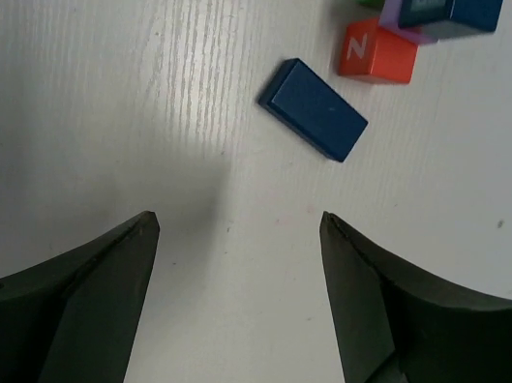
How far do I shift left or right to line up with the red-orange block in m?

0.069m right, more or less.

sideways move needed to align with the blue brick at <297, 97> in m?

0.029m right, approximately.

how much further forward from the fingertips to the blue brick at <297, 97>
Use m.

About 0.079m.

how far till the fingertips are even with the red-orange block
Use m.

Roughly 0.091m.

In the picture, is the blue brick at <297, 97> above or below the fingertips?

The blue brick at <297, 97> appears above the fingertips in the picture.

